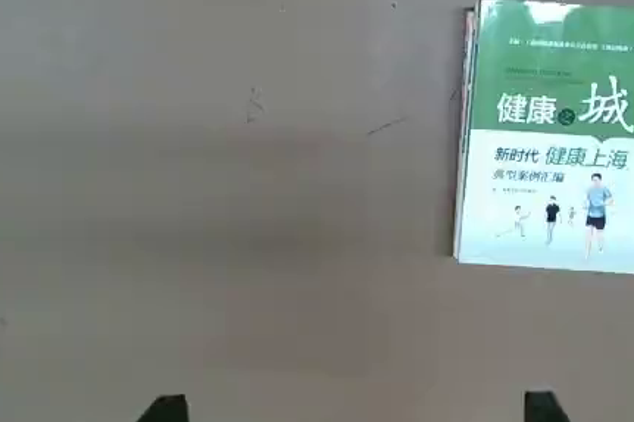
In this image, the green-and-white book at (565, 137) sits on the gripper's right.
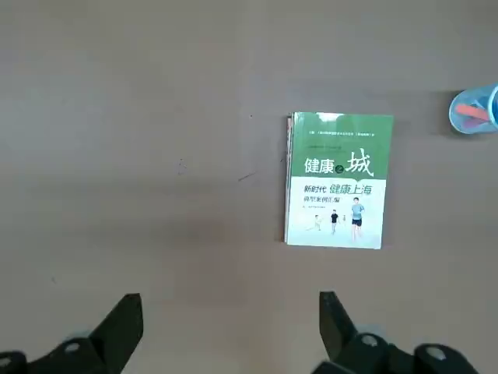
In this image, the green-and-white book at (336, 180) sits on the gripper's right.
